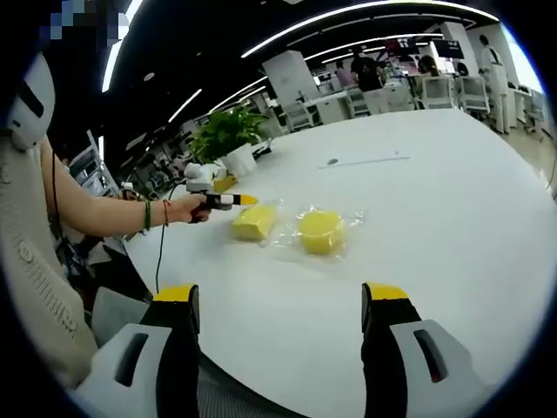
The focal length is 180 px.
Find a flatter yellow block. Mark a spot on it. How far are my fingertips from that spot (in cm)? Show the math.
Where the fingertips would meet: at (295, 281), depth ~ 12.8 cm
Flatter yellow block: at (319, 226), depth ~ 29.6 cm
Ahead = object depth - fingertip depth = 29.6 - 12.8 = 16.8 cm
Right of the fingertips ~ 5.4 cm
Down from the fingertips ~ -2.1 cm
Distance = sqrt(ahead**2 + right**2 + down**2) = sqrt(16.8**2 + 5.4**2 + (-2.1)**2) = 17.8 cm
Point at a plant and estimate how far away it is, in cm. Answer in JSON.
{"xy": [232, 130], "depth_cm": 72.9}
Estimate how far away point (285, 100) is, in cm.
485.8
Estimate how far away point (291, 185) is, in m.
0.549
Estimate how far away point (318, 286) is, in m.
0.249
